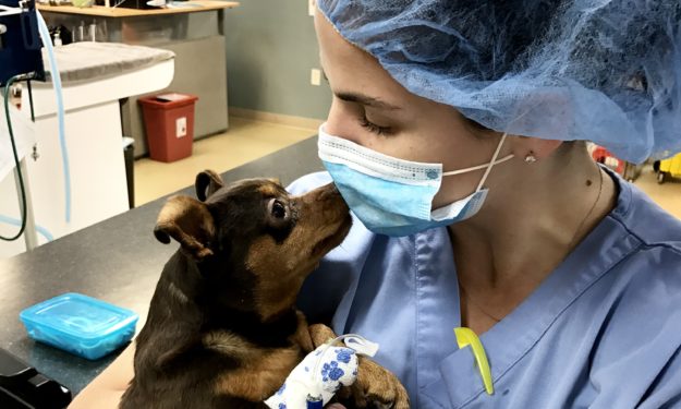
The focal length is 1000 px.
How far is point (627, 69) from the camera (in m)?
0.58
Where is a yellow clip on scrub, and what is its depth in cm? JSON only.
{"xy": [478, 355], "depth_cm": 66.0}
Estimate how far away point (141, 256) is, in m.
0.92
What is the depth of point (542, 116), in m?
0.59
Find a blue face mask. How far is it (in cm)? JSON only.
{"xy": [397, 188], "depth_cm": 64.7}
